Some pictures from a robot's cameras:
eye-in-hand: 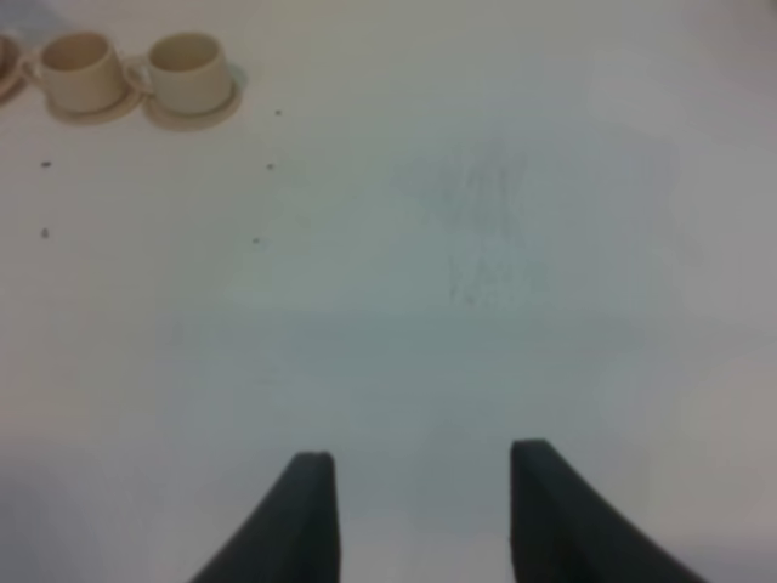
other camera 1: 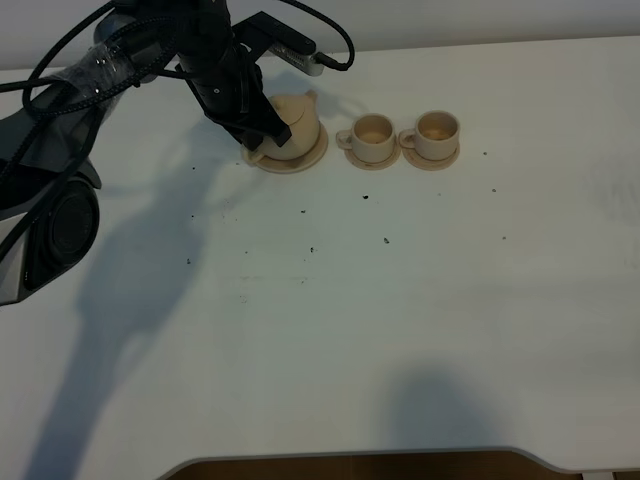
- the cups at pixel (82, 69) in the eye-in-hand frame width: 55 mm.
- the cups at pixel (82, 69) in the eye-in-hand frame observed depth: 493 mm.
